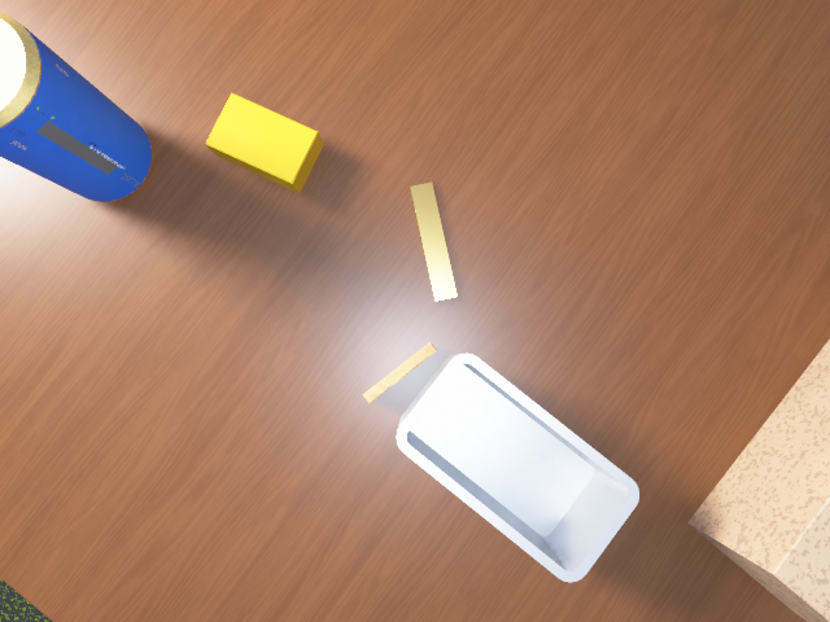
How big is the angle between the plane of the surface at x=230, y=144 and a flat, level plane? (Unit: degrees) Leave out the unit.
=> 1
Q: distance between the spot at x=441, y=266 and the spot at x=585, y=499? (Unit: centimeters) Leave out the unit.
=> 18
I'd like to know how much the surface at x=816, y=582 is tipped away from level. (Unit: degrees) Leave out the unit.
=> 0
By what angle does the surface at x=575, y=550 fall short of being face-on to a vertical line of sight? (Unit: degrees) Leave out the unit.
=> 90
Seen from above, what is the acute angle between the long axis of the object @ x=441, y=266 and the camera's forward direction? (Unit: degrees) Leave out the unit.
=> 11
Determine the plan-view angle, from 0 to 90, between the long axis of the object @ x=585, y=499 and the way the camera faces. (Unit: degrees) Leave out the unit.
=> 51
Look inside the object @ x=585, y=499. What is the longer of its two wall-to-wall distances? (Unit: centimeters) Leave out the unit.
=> 12
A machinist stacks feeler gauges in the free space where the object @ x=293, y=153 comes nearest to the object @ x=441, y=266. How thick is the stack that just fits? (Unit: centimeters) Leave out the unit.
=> 7
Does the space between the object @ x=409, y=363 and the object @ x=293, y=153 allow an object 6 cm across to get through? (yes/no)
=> Yes
